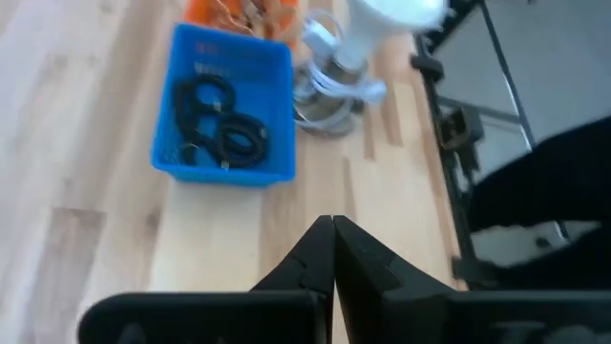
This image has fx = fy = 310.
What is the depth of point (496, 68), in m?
2.18
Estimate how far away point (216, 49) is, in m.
0.32
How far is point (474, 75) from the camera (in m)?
2.05
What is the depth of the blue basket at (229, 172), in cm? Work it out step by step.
Actual span ≈ 11.5 cm
Opposite edges: (161, 98), (294, 123)
Span in the image = √((294 − 161)² + (123 − 98)²) = 135 px
Depth = focal length × actual span ÷ span in the image = 310 × 11.5 ÷ 135 = 26.4 cm
